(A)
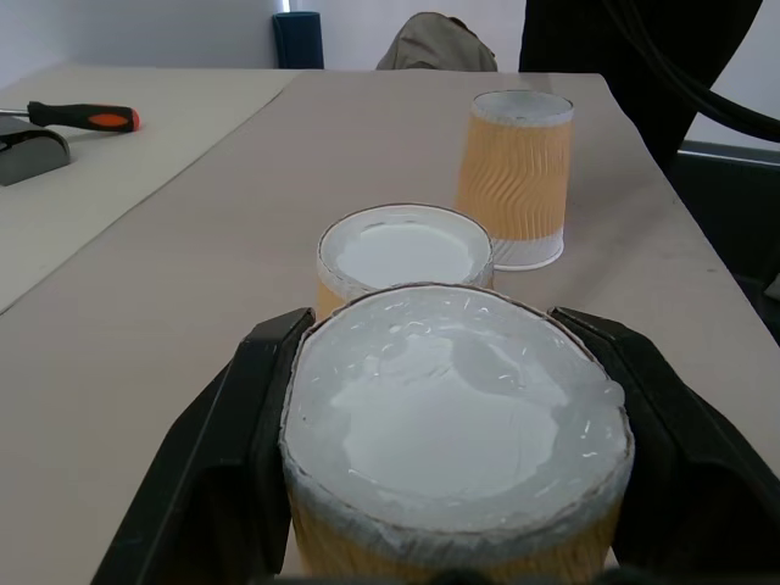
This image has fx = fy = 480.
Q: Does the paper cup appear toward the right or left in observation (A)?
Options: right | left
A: right
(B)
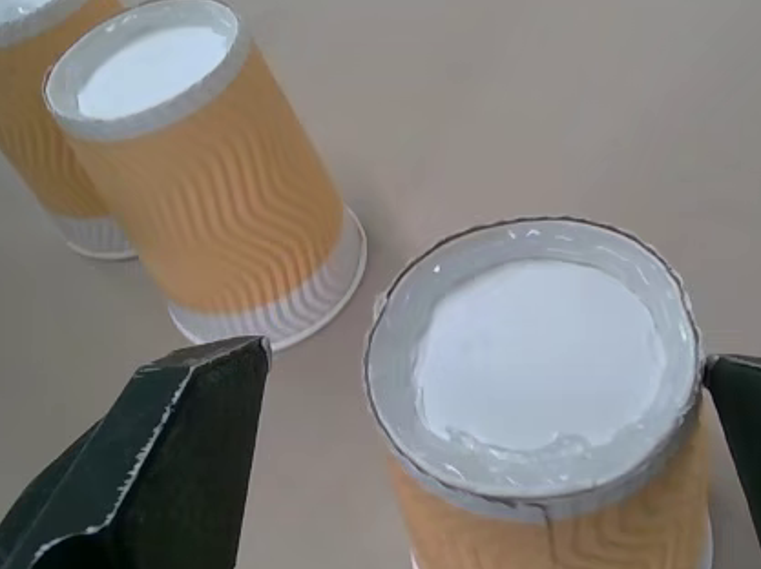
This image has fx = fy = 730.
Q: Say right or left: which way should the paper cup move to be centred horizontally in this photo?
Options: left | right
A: right
